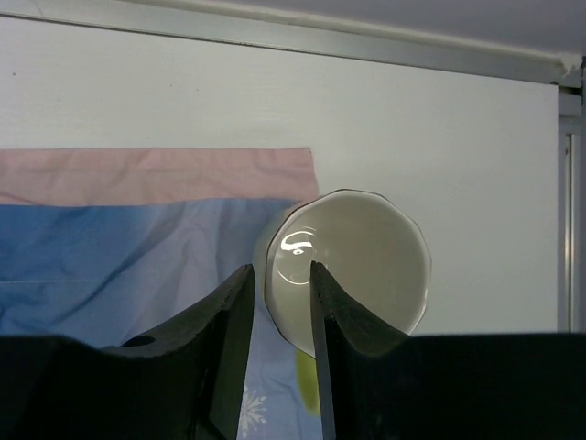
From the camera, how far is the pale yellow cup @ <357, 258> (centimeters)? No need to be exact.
24 centimeters

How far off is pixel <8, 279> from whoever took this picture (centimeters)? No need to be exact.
22 centimeters

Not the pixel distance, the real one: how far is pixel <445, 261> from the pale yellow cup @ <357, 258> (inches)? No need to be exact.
4 inches

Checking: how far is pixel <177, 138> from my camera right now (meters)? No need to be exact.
0.25 meters

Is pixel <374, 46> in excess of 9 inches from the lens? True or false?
True

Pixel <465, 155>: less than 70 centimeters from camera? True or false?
True

